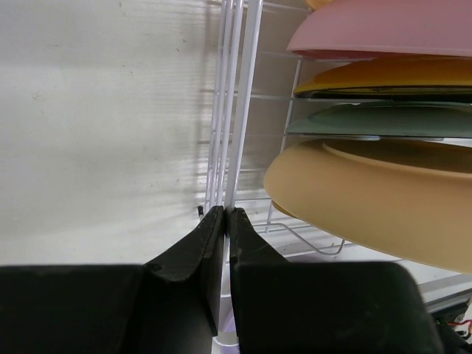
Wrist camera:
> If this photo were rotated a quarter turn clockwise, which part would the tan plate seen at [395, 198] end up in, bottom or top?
bottom
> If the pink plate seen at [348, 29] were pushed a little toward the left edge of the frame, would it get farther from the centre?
no
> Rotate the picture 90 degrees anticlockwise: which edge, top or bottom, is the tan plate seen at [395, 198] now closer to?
top
